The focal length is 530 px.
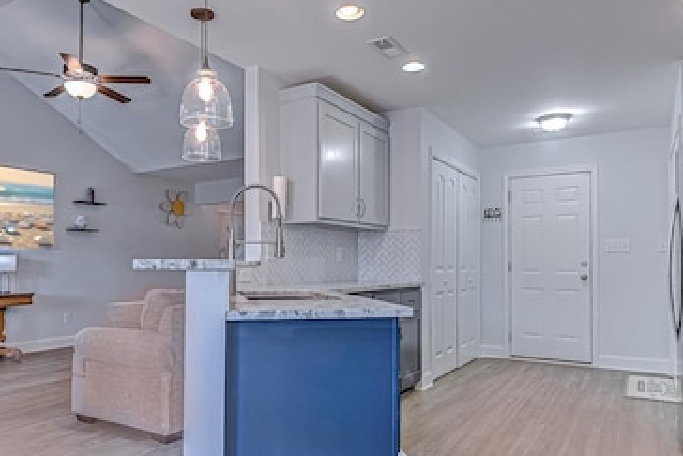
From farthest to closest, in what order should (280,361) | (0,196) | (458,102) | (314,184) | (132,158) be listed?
1. (132,158)
2. (0,196)
3. (458,102)
4. (314,184)
5. (280,361)

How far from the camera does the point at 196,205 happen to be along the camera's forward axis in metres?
8.32

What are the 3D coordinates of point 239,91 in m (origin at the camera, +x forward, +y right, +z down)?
(5.35, -1.05, -1.37)

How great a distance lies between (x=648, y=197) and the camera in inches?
213

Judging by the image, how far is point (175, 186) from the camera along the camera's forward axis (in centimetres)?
793

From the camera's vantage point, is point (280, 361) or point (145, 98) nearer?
point (280, 361)

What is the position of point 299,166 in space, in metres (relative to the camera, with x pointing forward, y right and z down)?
(3.88, -0.32, -0.45)

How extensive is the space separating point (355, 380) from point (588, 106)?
3.95 meters

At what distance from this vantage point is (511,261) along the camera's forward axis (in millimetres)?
6074

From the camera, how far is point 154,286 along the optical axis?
7616 millimetres

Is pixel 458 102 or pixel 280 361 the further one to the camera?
pixel 458 102

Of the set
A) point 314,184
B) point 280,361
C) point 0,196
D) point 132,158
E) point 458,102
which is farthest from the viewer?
point 132,158

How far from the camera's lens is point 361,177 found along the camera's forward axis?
4.41 m

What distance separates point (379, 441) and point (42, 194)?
5824 mm

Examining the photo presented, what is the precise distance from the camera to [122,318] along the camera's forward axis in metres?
4.00

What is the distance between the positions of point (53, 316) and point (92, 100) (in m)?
2.66

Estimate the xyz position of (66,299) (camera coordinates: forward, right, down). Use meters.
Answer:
(6.36, -3.46, 0.90)

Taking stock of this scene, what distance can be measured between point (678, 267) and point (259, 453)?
110 inches

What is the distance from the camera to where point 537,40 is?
342cm

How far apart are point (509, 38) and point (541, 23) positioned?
241 millimetres

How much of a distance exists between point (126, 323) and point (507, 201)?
427 centimetres

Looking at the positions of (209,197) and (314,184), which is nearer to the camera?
(314,184)

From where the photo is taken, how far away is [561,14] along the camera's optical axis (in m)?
3.08
